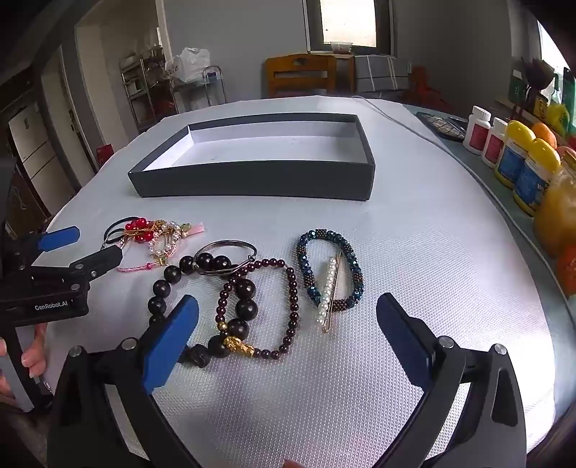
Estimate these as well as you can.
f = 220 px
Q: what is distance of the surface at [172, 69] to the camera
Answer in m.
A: 0.893 m.
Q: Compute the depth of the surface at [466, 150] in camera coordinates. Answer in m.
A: 0.297 m.
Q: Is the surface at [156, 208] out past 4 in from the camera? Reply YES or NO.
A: YES.
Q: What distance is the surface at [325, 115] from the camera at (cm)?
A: 29.9 cm.
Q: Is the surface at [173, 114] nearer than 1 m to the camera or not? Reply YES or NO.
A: NO.
